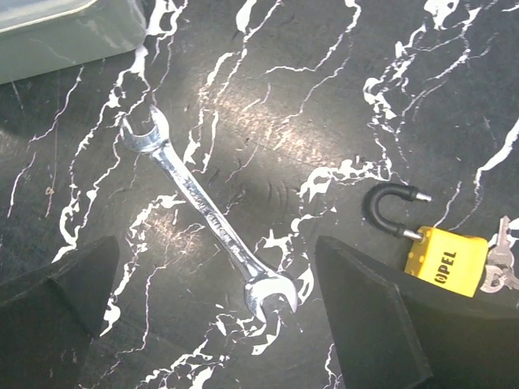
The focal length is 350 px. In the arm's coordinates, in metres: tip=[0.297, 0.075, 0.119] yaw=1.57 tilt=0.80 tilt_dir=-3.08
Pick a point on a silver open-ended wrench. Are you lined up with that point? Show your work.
Silver open-ended wrench: at (268, 283)
Going straight down, the gripper lands at: (216, 212)
Error right in the picture ≈ 0.037 m
Error up in the picture ≈ -0.053 m
Picture right, in the arm's axes = (cos(yaw), sin(yaw)) = (cos(1.57), sin(1.57)) = (0.001, 1.000)
Picture up, in the arm's axes = (-sin(yaw), cos(yaw)) = (-1.000, 0.001)
Move = error right × picture right + error up × picture up = 0.037 × (0.001, 1.000) + (-0.053) × (-1.000, 0.001) = (0.053, 0.037) m
Target = tip + move = (0.297, 0.075) + (0.053, 0.037) = (0.350, 0.112) m
Distance to move = √(0.053² + 0.037²) = 0.065 m
Lined up (within 0.02 m)? 0.065 ≥ 0.02, so no
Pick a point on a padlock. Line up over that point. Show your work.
Padlock: at (448, 255)
Going straight down, the gripper lands at: (216, 212)
Error right in the picture ≈ 0.149 m
Error up in the picture ≈ -0.026 m
Picture right, in the arm's axes = (cos(yaw), sin(yaw)) = (cos(1.57), sin(1.57)) = (0.001, 1.000)
Picture up, in the arm's axes = (-sin(yaw), cos(yaw)) = (-1.000, 0.001)
Move = error right × picture right + error up × picture up = 0.149 × (0.001, 1.000) + (-0.026) × (-1.000, 0.001) = (0.026, 0.149) m
Target = tip + move = (0.297, 0.075) + (0.026, 0.149) = (0.323, 0.224) m
Distance to move = √(0.026² + 0.149²) = 0.151 m
Lined up before moving (within 0.02 m)? 0.151 ≥ 0.02, so no
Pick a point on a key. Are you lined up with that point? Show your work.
Key: at (499, 255)
Going straight down, the gripper lands at: (216, 212)
Error right in the picture ≈ 0.199 m
Error up in the picture ≈ -0.032 m
Picture right, in the arm's axes = (cos(yaw), sin(yaw)) = (cos(1.57), sin(1.57)) = (0.001, 1.000)
Picture up, in the arm's axes = (-sin(yaw), cos(yaw)) = (-1.000, 0.001)
Move = error right × picture right + error up × picture up = 0.199 × (0.001, 1.000) + (-0.032) × (-1.000, 0.001) = (0.032, 0.199) m
Target = tip + move = (0.297, 0.075) + (0.032, 0.199) = (0.329, 0.274) m
Distance to move = √(0.032² + 0.199²) = 0.202 m
Lined up (within 0.02 m)? 0.202 ≥ 0.02, so no
